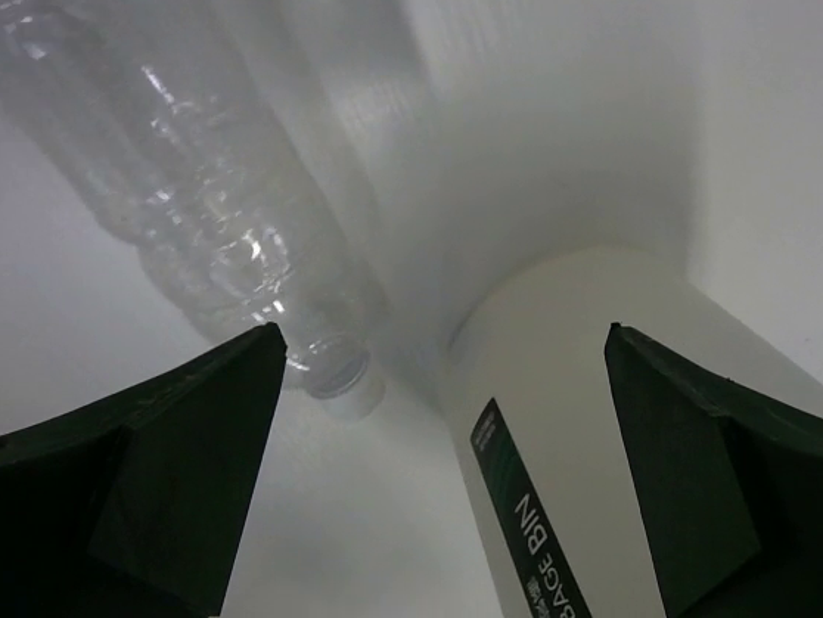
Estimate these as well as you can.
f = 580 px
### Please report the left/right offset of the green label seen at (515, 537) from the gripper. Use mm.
Right 23 millimeters

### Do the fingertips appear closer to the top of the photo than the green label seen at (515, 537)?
Yes

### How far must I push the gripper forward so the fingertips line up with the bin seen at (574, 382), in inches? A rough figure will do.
1 inch

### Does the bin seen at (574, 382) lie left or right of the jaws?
Right

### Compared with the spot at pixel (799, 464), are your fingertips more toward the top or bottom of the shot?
Top

